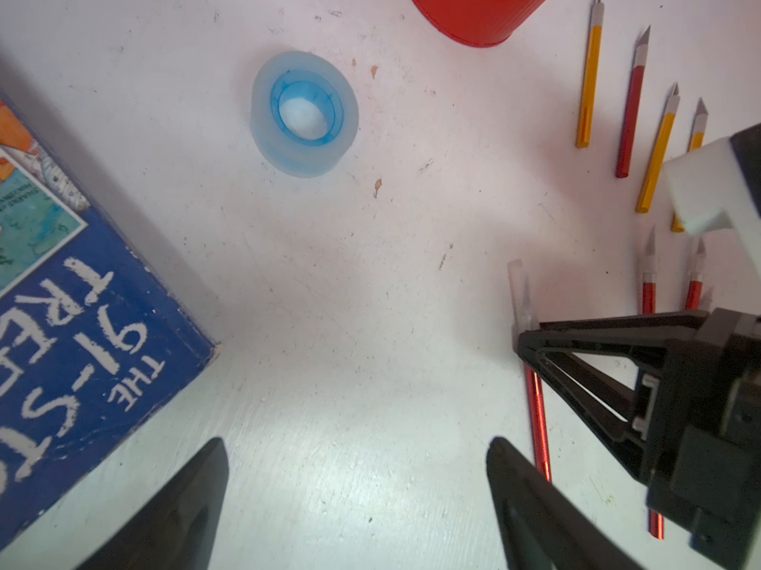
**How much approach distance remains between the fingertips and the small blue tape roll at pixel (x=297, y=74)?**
11.3 centimetres

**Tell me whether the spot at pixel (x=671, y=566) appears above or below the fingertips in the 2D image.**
below

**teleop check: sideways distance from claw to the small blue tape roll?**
2.7 centimetres left

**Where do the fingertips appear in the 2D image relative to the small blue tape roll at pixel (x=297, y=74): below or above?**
below

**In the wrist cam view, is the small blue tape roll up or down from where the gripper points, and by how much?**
9.6 centimetres up

